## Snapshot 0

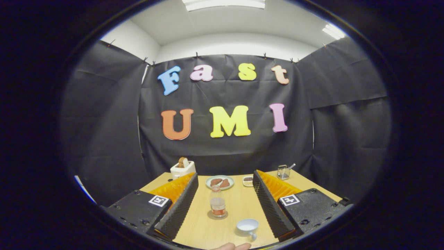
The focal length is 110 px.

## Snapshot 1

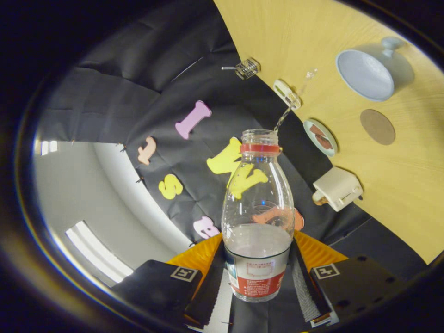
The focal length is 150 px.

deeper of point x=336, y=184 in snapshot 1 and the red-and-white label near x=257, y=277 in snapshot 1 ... point x=336, y=184 in snapshot 1
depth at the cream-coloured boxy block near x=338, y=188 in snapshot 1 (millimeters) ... 424
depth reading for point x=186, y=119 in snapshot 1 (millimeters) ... 975
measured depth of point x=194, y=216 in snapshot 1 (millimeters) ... 1152
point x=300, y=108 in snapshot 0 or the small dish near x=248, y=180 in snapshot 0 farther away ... point x=300, y=108 in snapshot 0
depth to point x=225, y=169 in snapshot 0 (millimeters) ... 899
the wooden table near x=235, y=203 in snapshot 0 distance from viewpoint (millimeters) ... 463
